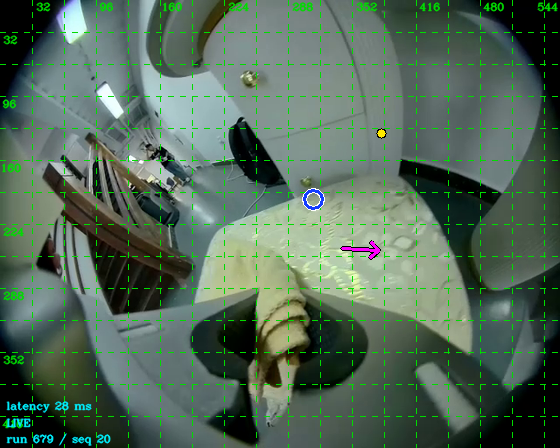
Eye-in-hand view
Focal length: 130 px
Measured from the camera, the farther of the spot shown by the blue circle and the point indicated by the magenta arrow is the spot shown by the blue circle.
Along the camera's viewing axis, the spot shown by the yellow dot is 0.184 meters out.
